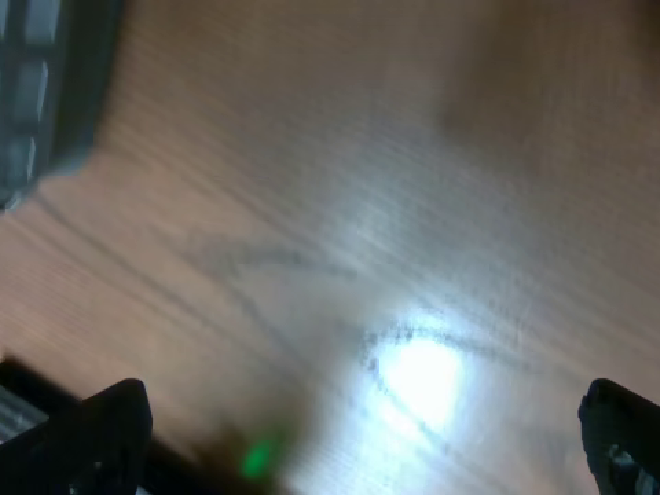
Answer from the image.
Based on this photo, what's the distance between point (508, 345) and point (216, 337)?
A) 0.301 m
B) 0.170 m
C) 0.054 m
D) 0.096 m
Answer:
B)
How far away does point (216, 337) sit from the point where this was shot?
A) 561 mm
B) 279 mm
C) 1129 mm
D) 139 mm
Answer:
B)
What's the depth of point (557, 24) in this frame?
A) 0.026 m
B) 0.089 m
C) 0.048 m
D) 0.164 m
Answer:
D)
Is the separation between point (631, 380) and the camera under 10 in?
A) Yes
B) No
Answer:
A)
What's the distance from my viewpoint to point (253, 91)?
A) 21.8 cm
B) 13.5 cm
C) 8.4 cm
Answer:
A)
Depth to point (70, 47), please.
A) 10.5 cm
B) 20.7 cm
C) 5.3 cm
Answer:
B)
